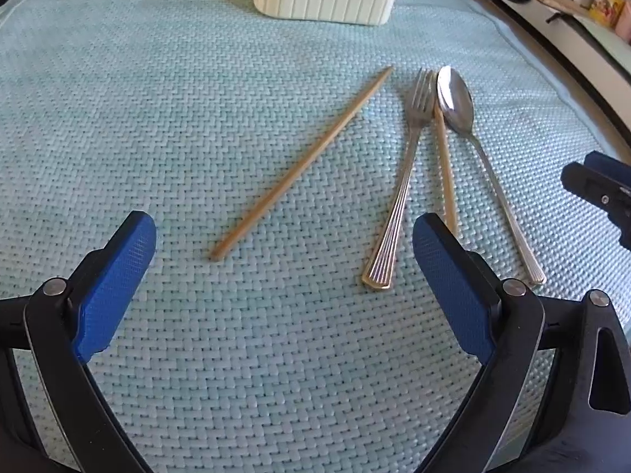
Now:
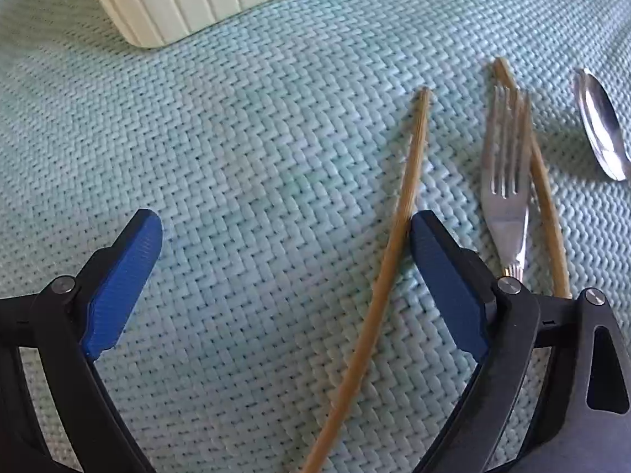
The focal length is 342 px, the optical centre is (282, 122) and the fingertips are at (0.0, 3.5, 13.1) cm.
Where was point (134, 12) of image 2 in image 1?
out of view
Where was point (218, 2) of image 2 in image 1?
[310, 10]
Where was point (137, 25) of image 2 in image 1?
[271, 1]
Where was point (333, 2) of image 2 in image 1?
[360, 34]
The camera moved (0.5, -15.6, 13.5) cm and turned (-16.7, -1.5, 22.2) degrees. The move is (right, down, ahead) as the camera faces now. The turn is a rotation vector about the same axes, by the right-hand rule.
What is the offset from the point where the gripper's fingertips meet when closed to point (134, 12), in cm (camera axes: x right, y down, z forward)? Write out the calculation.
Same point in image 1: out of view, so can't triangulate
Depth by eye: about 15.2 cm
Right of the camera: about -7.3 cm
Down from the camera: about -5.5 cm
From the fingertips = (right, down, depth) - fingertips = (-7.3, -5.5, 15.2) - (0.0, 3.5, 13.1) = (-7.3, -9.0, 2.1) cm
If I closed now, would that point be between the fingertips? no
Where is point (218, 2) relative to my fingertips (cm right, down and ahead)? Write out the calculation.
Same point in image 1: (310, 10)
Lens distortion: small
Without the rotation = (310, 10) rotated by (16.7, 1.5, -22.2) degrees = (251, -118)
Disparity in y = -118 - 2 = -120 px
Pixels from centre = -118 - 122 = -240 px
Depth = (focal length * move down - pixels from centre * move ahead) / disparity = (342 * (-15.6) - (-240) * 13.5) / (-120) = (-5335.2 - (-3240)) / (-120) = -2095.2 / (-120) = 17.5 cm
Right of the camera: about -3.4 cm
Down from the camera: about -6.5 cm
From the fingertips = (right, down, depth) - fingertips = (-3.4, -6.5, 17.5) - (0.0, 3.5, 13.1) = (-3.4, -10.0, 4.4) cm
If I closed now, would that point be between the fingertips? no
